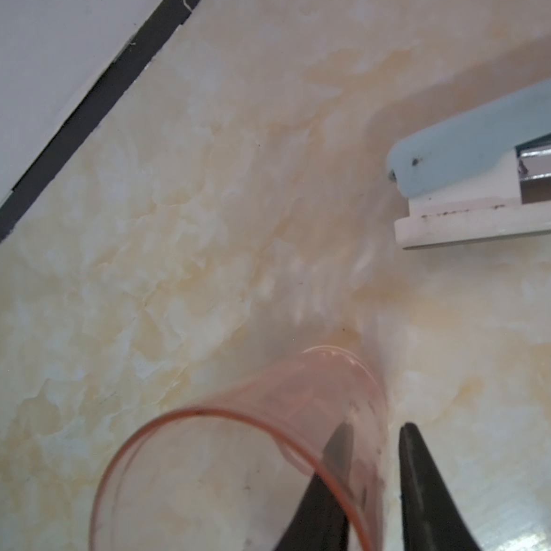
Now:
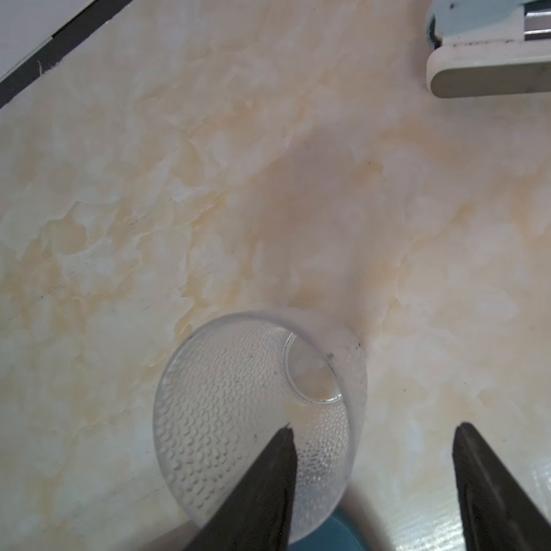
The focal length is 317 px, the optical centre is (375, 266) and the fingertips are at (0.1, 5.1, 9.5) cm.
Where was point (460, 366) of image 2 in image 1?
out of view
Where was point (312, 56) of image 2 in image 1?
[263, 203]
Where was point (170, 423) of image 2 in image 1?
out of view
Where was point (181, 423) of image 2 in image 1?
out of view
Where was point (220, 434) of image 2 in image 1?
out of view
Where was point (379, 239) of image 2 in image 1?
[366, 424]
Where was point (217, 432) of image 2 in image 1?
out of view
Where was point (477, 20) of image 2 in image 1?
[452, 177]
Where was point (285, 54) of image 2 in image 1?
[233, 203]
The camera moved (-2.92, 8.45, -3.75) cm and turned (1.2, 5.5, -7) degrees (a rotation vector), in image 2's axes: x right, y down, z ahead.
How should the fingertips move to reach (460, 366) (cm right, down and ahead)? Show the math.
Match in image 1: out of view, so can't triangulate
Depth ≈ 17.5 cm
Right of the camera ≈ 4.7 cm
Down from the camera ≈ 5.2 cm
From the fingertips = (right, down, depth) - fingertips = (4.7, 5.2, 17.5) - (0.1, 5.1, 9.5) = (4.6, 0.1, 8.0) cm
Is that point where the fingertips would close? no
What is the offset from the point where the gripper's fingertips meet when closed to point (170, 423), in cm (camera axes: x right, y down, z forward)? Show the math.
Match in image 1: out of view, so can't triangulate
Depth ≈ 11.6 cm
Right of the camera ≈ -7.5 cm
Down from the camera ≈ 5.4 cm
From the fingertips = (right, down, depth) - fingertips = (-7.5, 5.4, 11.6) - (0.1, 5.1, 9.5) = (-7.6, 0.3, 2.1) cm
Is that point where the fingertips would close? no
